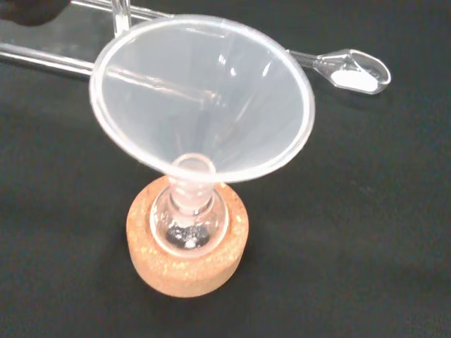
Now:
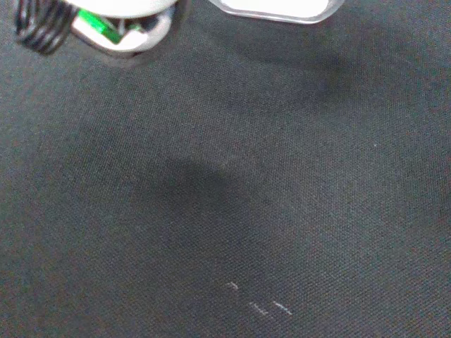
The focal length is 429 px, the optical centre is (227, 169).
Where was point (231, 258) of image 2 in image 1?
[352, 174]
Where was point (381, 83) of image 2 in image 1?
[402, 120]
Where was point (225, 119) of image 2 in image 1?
[342, 128]
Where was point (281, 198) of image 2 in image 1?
[367, 157]
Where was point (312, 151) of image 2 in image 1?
[377, 142]
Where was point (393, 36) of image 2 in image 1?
[406, 102]
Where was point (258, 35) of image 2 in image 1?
[351, 96]
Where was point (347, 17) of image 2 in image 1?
[387, 93]
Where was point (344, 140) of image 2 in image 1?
[389, 140]
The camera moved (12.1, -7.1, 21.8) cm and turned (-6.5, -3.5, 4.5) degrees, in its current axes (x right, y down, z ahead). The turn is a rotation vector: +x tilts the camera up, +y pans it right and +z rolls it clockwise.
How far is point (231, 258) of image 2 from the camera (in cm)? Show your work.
In image 1: (352, 174)
Lens distortion: small
Without the rotation = (352, 174) rotated by (6.5, 3.5, -4.5) degrees = (380, 114)
Shift in x = 380 - 231 = 149 px
Pixels from centre = 380 - 227 = 153 px
Depth = (focal length * move right - pixels from centre * move ahead) / shift = (429 * 12.1 - 153 * 21.8) / 149 = (5190.9 - 3335.4) / 149 = 1855.5 / 149 = 12.5 cm
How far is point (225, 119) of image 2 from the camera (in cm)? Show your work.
In image 1: (342, 128)
Lens distortion: small
Without the rotation = (342, 128) rotated by (6.5, 3.5, -4.5) degrees = (367, 67)
Shift in x = 367 - 225 = 142 px
Pixels from centre = 367 - 227 = 140 px
Depth = (focal length * move right - pixels from centre * move ahead) / shift = (429 * 12.1 - 140 * 21.8) / 142 = (5190.9 - 3052) / 142 = 2138.9 / 142 = 15.1 cm
